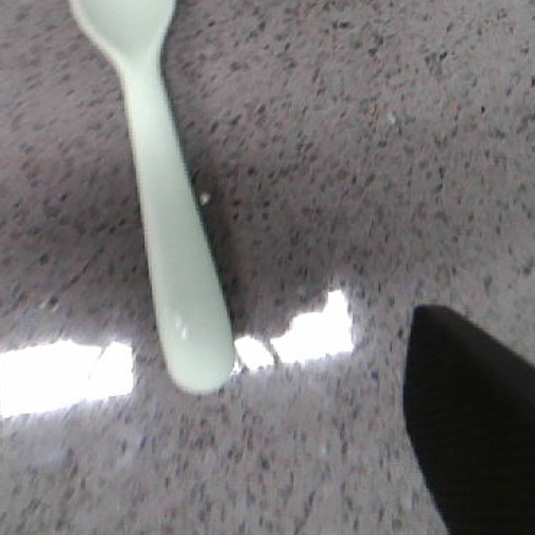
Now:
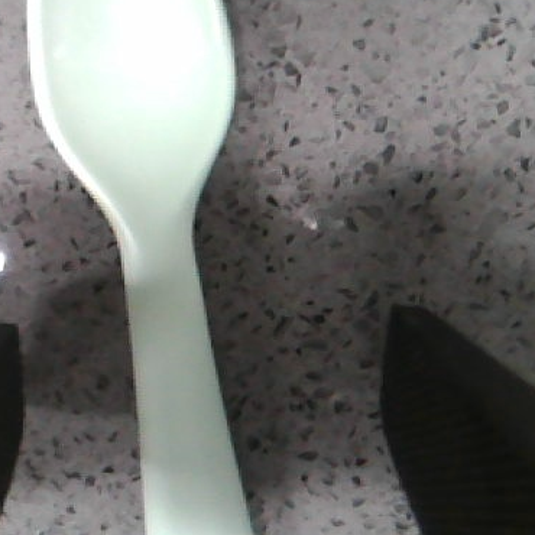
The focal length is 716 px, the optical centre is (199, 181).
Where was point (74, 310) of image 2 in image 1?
[99, 127]
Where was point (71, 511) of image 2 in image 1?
[105, 245]
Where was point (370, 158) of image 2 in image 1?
[254, 29]
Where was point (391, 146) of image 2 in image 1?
[264, 22]
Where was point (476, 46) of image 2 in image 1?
out of view
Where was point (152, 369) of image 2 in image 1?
[145, 143]
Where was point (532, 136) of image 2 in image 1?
[339, 10]
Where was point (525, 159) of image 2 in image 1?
[337, 23]
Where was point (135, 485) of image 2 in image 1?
[141, 225]
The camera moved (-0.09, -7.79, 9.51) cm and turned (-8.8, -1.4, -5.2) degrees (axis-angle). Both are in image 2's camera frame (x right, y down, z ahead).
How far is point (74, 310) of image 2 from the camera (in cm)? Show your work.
Match in image 1: (99, 127)
Lens distortion: small
Without the rotation = (99, 127) rotated by (8.8, 1.4, 5.2) degrees = (125, 6)
Parallax in y = 6 - 310 = -304 px
Pixels from centre = 6 - 181 = -175 px
Depth = (focal length · move down - pixels from centre · move ahead) / parallax = (716 · (-7.79) - (-175) · 9.51) / (-304) = (-5577.64 - (-1664.25)) / (-304) = -3913.39 / (-304) = 12.9 cm
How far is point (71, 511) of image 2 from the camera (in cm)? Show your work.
Match in image 1: (105, 245)
Lens distortion: small
Without the rotation = (105, 245) rotated by (8.8, 1.4, 5.2) degrees = (122, 127)
Parallax in y = 127 - 511 = -384 px
Pixels from centre = 127 - 181 = -54 px
Depth = (focal length · move down - pixels from centre · move ahead) / parallax = (716 · (-7.79) - (-54) · 9.51) / (-384) = (-5577.64 - (-513.54)) / (-384) = -5064.1 / (-384) = 13.2 cm
